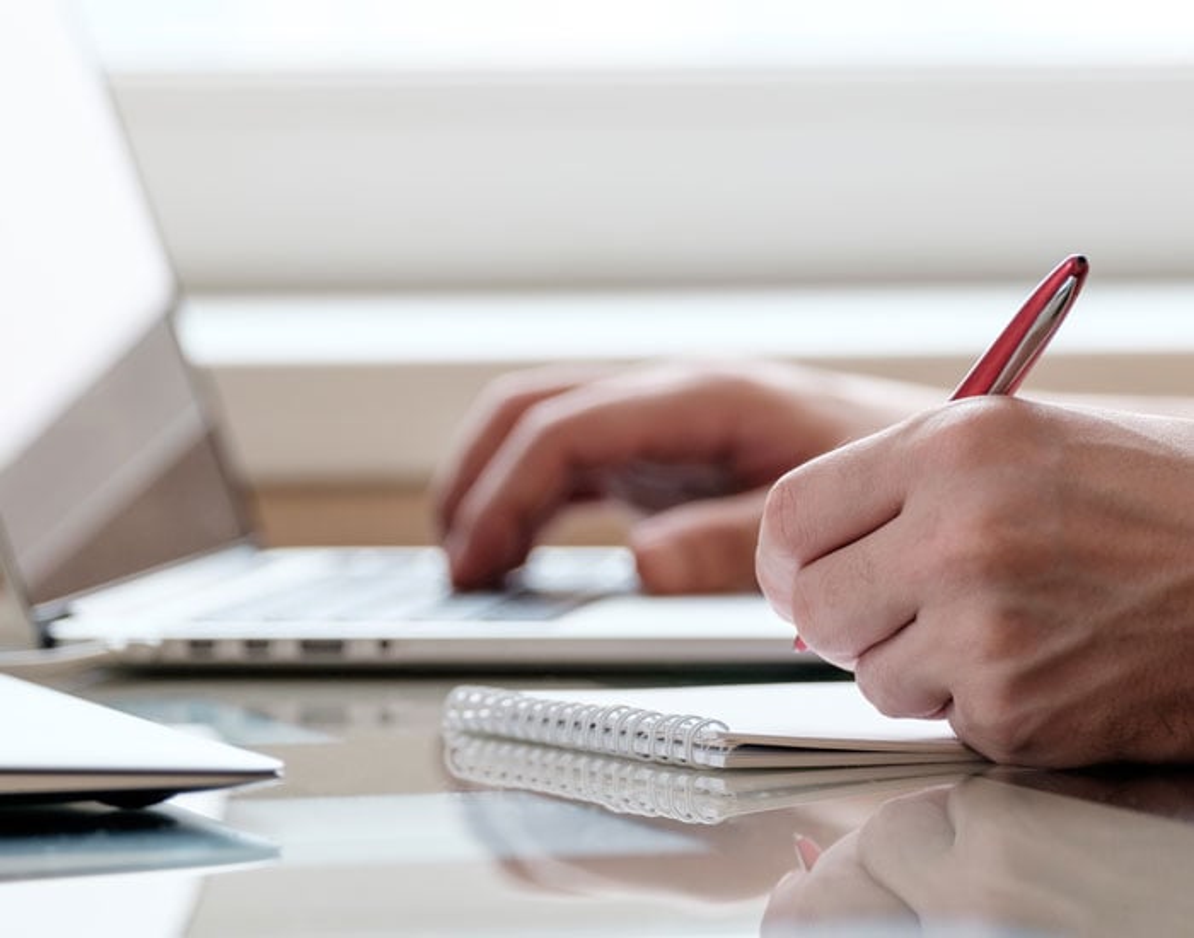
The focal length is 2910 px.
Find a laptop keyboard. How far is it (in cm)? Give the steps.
Location: (432, 592)
Edge pixels: (200, 616), (633, 579)
Size in the image = √((633 − 200)² + (616 − 579)²) = 435 px
True size ≈ 13.4 cm
Distance from the camera = focal length × true size / size in the image = 2910 × 13.4 / 435 = 89.6 cm
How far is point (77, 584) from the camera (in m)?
0.84
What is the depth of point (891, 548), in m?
0.64
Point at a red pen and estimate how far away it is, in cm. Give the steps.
Location: (1019, 340)
Edge pixels: (794, 650), (1083, 258)
Size in the image = √((1083 − 794)² + (650 − 258)²) = 487 px
True size ≈ 11.0 cm
Distance from the camera = focal length × true size / size in the image = 2910 × 11.0 / 487 = 65.7 cm
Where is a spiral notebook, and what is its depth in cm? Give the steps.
Location: (710, 727)
Edge pixels: (444, 712), (981, 758)
Size in the image = √((981 − 444)² + (758 − 712)²) = 539 px
True size ≈ 12.3 cm
Distance from the camera = focal length × true size / size in the image = 2910 × 12.3 / 539 = 66.4 cm
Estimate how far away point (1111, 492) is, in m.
0.64
